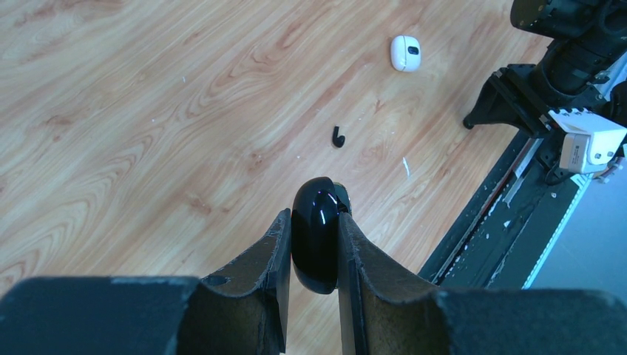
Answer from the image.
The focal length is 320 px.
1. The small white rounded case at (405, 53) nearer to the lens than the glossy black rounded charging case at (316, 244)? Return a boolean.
False
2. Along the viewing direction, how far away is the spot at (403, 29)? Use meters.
Approximately 0.499 m.
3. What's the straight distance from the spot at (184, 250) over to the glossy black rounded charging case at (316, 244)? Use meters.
Approximately 0.300 m.
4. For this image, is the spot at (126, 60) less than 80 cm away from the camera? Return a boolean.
True
